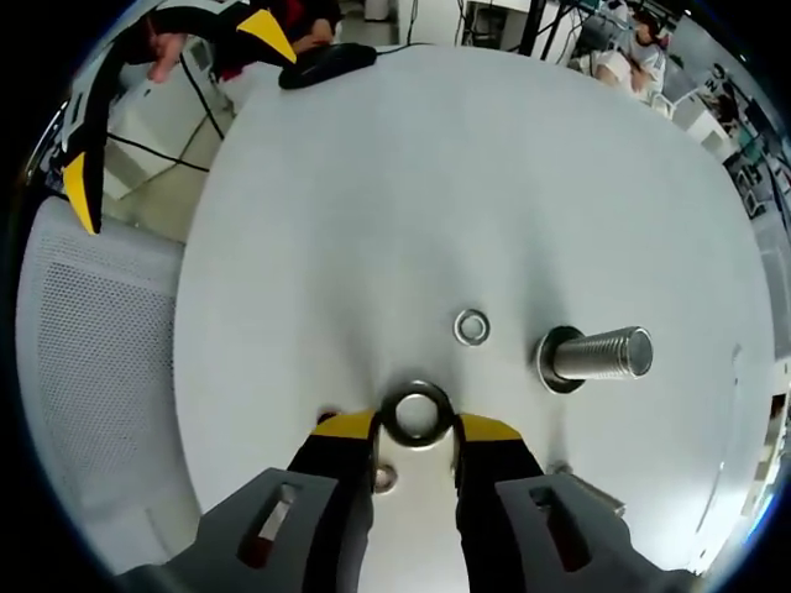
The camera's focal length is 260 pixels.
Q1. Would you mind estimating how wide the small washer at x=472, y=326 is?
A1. 1.8 centimetres

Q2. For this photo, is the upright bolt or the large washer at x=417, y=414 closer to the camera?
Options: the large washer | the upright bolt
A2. the upright bolt

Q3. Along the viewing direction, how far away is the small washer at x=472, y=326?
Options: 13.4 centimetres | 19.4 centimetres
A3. 13.4 centimetres

